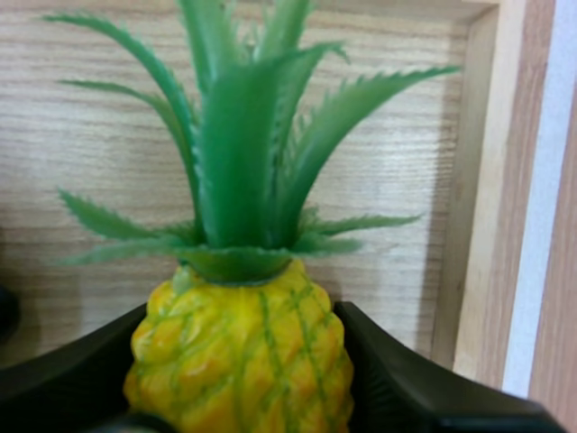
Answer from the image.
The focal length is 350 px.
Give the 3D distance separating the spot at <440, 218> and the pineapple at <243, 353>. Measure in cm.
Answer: 8.6 cm
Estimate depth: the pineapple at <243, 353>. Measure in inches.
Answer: 2.9 in
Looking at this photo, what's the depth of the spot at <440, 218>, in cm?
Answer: 12.4 cm
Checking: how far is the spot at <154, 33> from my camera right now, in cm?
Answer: 10.7 cm
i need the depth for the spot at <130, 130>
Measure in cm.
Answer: 11.1 cm
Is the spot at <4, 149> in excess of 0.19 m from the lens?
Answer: no
